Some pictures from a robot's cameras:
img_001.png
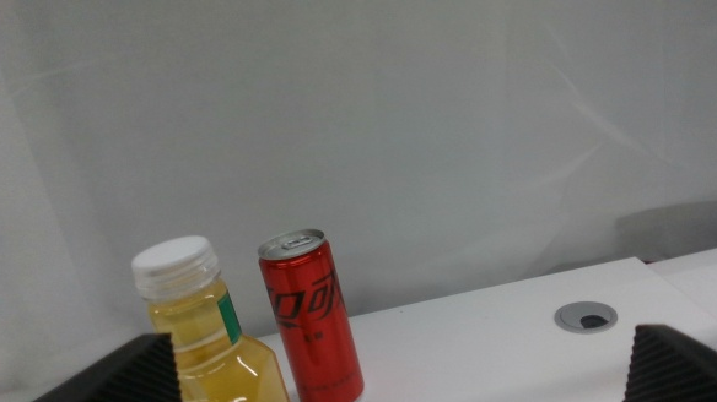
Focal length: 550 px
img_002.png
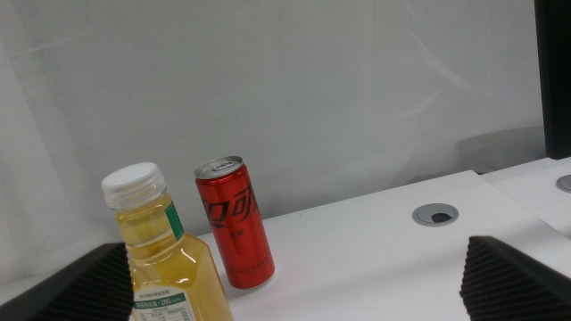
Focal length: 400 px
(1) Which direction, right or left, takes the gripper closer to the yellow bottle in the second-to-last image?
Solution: Left.
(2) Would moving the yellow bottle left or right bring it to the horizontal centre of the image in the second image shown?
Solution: Right.
